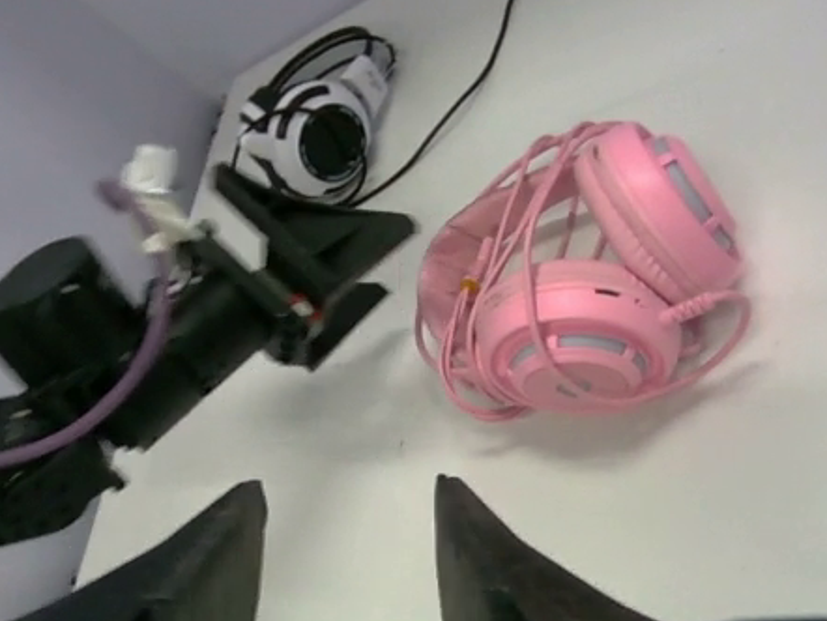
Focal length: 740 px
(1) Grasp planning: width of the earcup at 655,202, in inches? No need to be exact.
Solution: 2
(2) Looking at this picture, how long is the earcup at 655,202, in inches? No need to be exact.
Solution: 4
